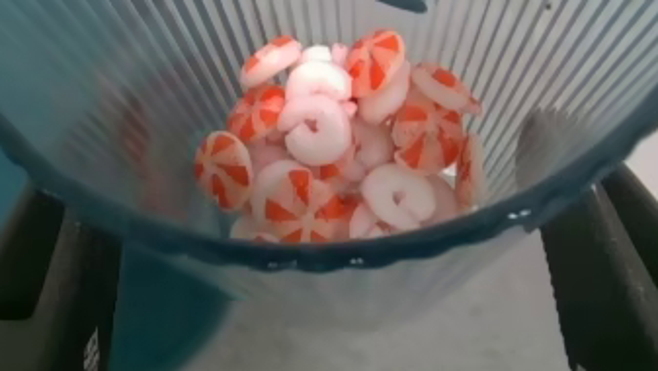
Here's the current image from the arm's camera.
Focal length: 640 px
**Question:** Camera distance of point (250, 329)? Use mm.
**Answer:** I'd estimate 325 mm.

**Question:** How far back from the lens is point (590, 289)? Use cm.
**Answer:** Maybe 9.8 cm.

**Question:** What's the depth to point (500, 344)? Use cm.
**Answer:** I'd estimate 41.3 cm.

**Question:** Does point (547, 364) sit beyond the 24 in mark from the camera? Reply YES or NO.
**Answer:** NO.

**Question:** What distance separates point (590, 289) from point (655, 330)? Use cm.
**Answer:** Close to 1.6 cm.

